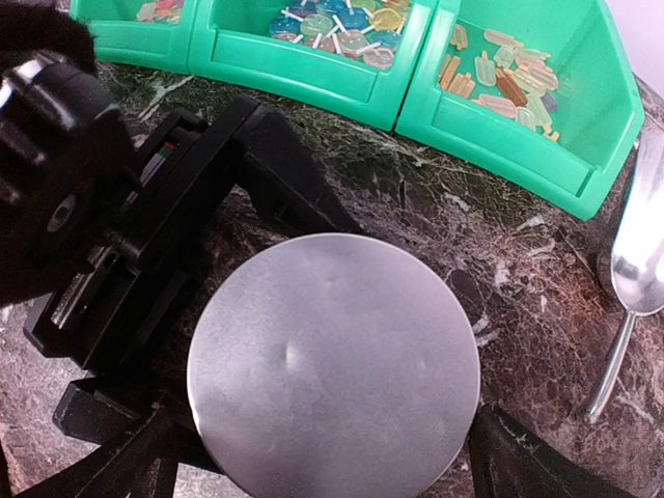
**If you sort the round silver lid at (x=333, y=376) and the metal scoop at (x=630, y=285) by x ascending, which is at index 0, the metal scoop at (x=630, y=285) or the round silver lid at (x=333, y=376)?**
the round silver lid

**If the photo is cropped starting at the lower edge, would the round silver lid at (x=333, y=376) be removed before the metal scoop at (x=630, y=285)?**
yes

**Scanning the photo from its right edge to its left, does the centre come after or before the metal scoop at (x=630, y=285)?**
after

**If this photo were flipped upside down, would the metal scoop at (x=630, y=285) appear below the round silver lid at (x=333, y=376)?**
yes

